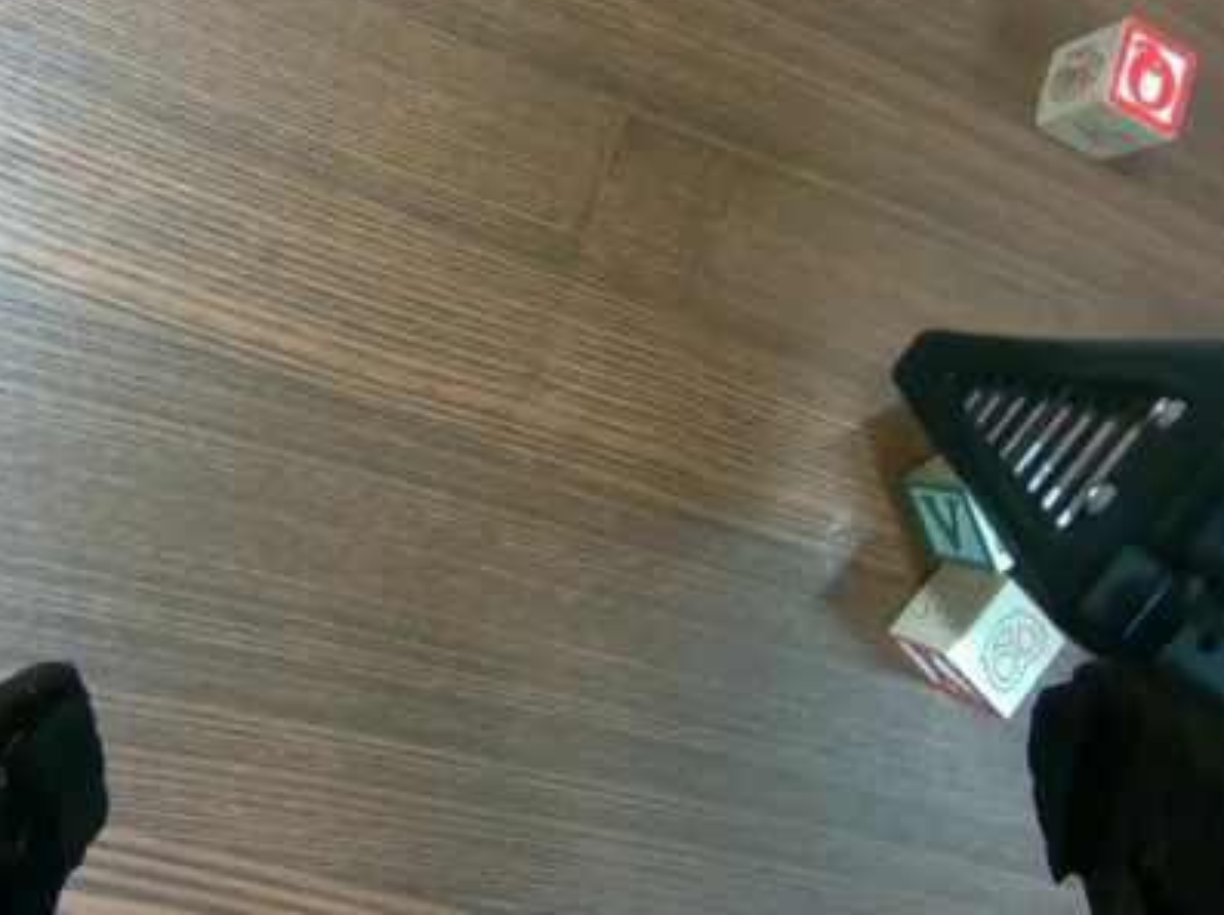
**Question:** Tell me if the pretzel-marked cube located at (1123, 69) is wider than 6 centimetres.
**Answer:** No.

